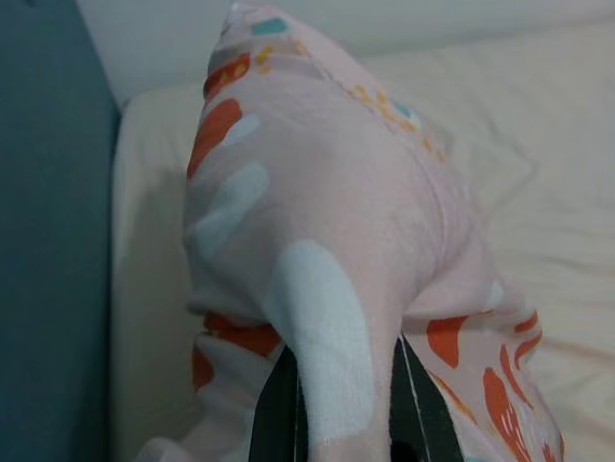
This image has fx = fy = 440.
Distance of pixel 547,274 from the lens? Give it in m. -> 0.532
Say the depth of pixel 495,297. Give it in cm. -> 18.2
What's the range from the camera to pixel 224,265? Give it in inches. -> 4.9
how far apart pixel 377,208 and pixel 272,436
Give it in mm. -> 61
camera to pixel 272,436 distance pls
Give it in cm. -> 6.7
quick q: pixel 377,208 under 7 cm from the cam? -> No
